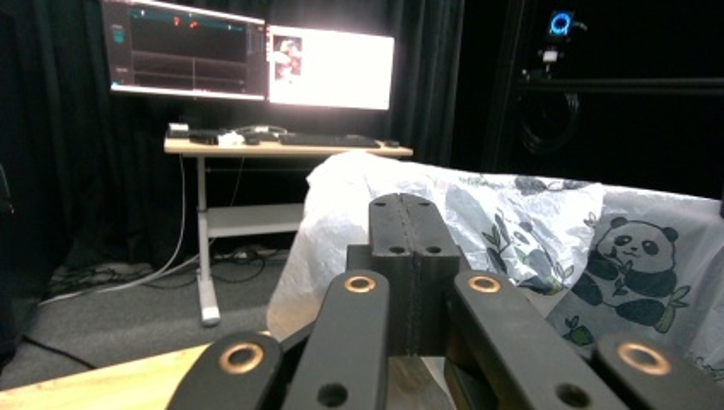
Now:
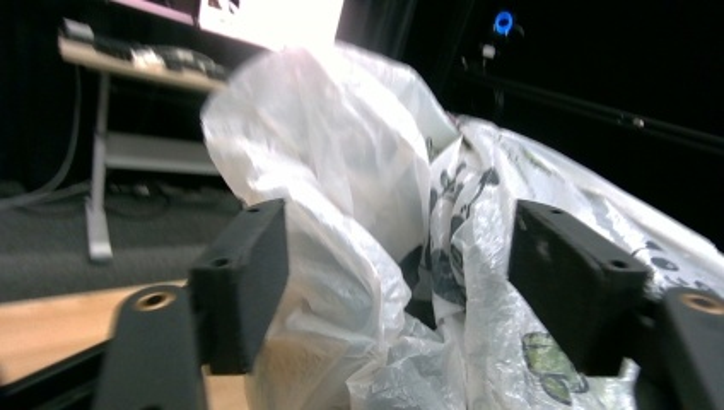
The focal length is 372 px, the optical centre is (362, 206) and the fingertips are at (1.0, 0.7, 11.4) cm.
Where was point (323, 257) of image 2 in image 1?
[320, 274]
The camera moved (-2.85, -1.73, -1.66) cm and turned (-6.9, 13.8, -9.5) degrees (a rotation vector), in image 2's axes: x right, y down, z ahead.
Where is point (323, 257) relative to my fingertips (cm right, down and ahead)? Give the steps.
Same point in image 1: (320, 274)
Lens distortion: small
Without the rotation = (320, 274) rotated by (6.9, -13.8, 9.5) degrees = (219, 215)
Parallax in x = 219 - 323 = -104 px
Pixels from centre = 219 - 362 = -143 px
Depth = (focal length · move right - pixels from centre · move ahead) / parallax = (372 · (-2.85) - (-143) · (-1.66)) / (-104) = (-1060.2 - 237.38) / (-104) = -1297.58 / (-104) = 12.5 cm
Right of the camera = (x - centre x) · depth / focal length = (323 - 362) · 12.5 / 372 = -1.3 cm
Down from the camera = (y - centre y) · depth / focal length = (257 - 206) · 12.5 / 372 = 1.7 cm
Offset = (right, down, depth) - fingertips = (-1.3, 1.7, 12.5) - (1.0, 0.7, 11.4) = (-2.3, 1.0, 1.1) cm
Would the fingertips close on that exact spot? maybe
